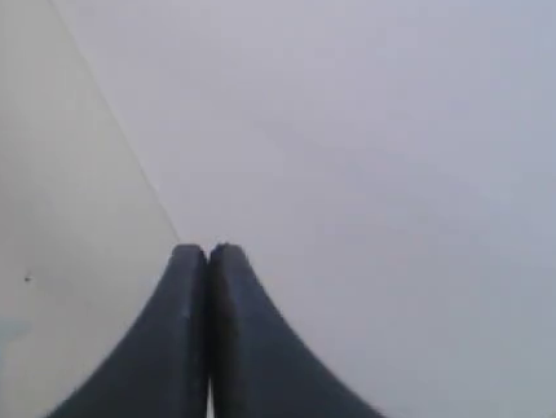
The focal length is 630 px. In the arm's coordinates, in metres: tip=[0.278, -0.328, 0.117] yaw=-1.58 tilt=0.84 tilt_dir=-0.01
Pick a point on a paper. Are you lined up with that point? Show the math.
Paper: pixel (369, 100)
Spot straight below the gripper: (203, 361)
Offset right in the picture ≈ 0.065 m
Offset up in the picture ≈ 0.096 m
Picture right, in the arm's axes = (cos(yaw), sin(yaw)) = (cos(-1.58), sin(-1.58)) = (-0.009, -1.000)
Picture up, in the arm's axes = (-sin(yaw), cos(yaw)) = (1.000, -0.009)
Move = offset right · picture right + offset up · picture up = 0.065 · (-0.009, -1.000) + 0.096 · (1.000, -0.009) = (0.095, -0.066) m
Goal = tip + move = (0.278, -0.328) + (0.095, -0.066) = (0.373, -0.394) m
Distance to move = √(0.095² + (-0.066)²) = 0.116 m
Lined up (within 0.02 m)? 0.116 ≥ 0.02, so no
